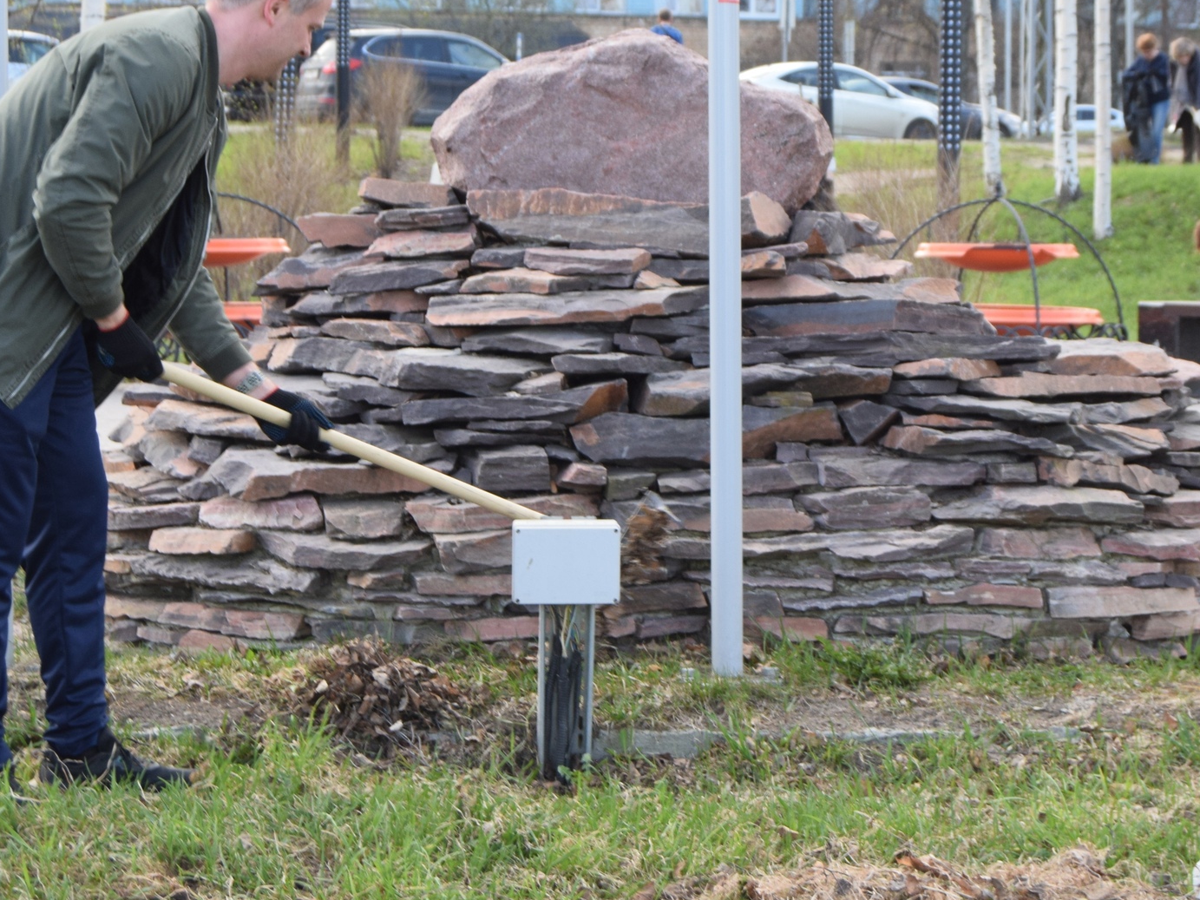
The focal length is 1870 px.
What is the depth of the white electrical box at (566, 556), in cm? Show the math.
Endpoints: (511, 561), (619, 561)
Actual size: about 23.0 cm
Size in pixels = 619 - 511 = 108 px
Depth = focal length * actual size / size in pixels = 1870 * 23.0 / 108 = 398.2 cm
